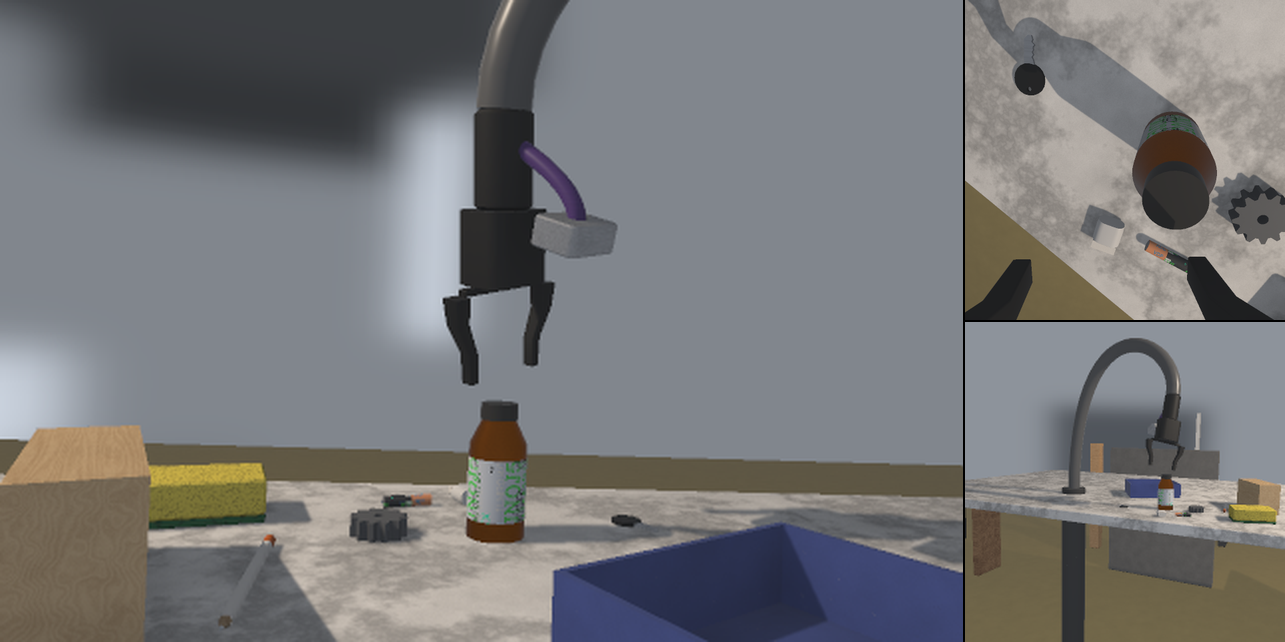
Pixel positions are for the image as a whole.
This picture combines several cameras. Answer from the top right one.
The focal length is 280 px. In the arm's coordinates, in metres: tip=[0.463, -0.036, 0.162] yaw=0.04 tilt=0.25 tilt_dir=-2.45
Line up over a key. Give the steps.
Key: pixel (1029, 71)
Spot straight below the gripper: (1137, 167)
Error right in the picture ≈ -0.087 m
Error up in the picture ≈ 0.078 m
Picture right, in the arm's axes = (cos(yaw), sin(yaw)) = (cos(0.04), sin(0.04)) = (0.999, 0.040)
Picture up, in the arm's axes = (-sin(yaw), cos(yaw)) = (-0.040, 0.999)
Move = error right × picture right + error up × picture up = -0.087 × (0.999, 0.040) + 0.078 × (-0.040, 0.999) = (-0.090, 0.074) m
Target = tip + move = (0.463, -0.036) + (-0.090, 0.074) = (0.373, 0.038) m
Length of the move = √((-0.090)² + 0.074²) = 0.117 m
Lined up to begin with (within 0.02 m)? 0.117 ≥ 0.02, so no
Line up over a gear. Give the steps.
Gear: pixel (1257, 207)
Spot straight below the gripper: (1137, 167)
Error right in the picture ≈ 0.094 m
Error up in the picture ≈ -0.022 m
Picture right, in the arm's axes = (cos(yaw), sin(yaw)) = (cos(0.04), sin(0.04)) = (0.999, 0.040)
Picture up, in the arm's axes = (-sin(yaw), cos(yaw)) = (-0.040, 0.999)
Move = error right × picture right + error up × picture up = 0.094 × (0.999, 0.040) + (-0.022) × (-0.040, 0.999) = (0.095, -0.018) m
Target = tip + move = (0.463, -0.036) + (0.095, -0.018) = (0.558, -0.054) m
Length of the move = √(0.095² + (-0.018)²) = 0.097 m
Lined up to begin with (within 0.02 m)? 0.097 ≥ 0.02, so no
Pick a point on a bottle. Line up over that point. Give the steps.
Bottle: pixel (1174, 171)
Spot straight below the gripper: (1137, 167)
Error right in the picture ≈ 0.026 m
Error up in the picture ≈ 0.039 m
Picture right, in the arm's axes = (cos(yaw), sin(yaw)) = (cos(0.04), sin(0.04)) = (0.999, 0.040)
Picture up, in the arm's axes = (-sin(yaw), cos(yaw)) = (-0.040, 0.999)
Move = error right × picture right + error up × picture up = 0.026 × (0.999, 0.040) + 0.039 × (-0.040, 0.999) = (0.024, 0.040) m
Target = tip + move = (0.463, -0.036) + (0.024, 0.040) = (0.487, 0.004) m
Length of the move = √(0.024² + 0.040²) = 0.047 m
Lined up to begin with (within 0.02 m)? 0.047 ≥ 0.02, so no
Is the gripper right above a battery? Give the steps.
Battery: pixel (1166, 255)
Spot straight below the gripper: (1137, 167)
Error right in the picture ≈ 0.029 m
Error up in the picture ≈ -0.079 m
Picture right, in the arm's axes = (cos(yaw), sin(yaw)) = (cos(0.04), sin(0.04)) = (0.999, 0.040)
Picture up, in the arm's axes = (-sin(yaw), cos(yaw)) = (-0.040, 0.999)
Move = error right × picture right + error up × picture up = 0.029 × (0.999, 0.040) + (-0.079) × (-0.040, 0.999) = (0.032, -0.078) m
Target = tip + move = (0.463, -0.036) + (0.032, -0.078) = (0.495, -0.114) m
Length of the move = √(0.032² + (-0.078)²) = 0.084 m
Lined up (within 0.02 m)? 0.084 ≥ 0.02, so no
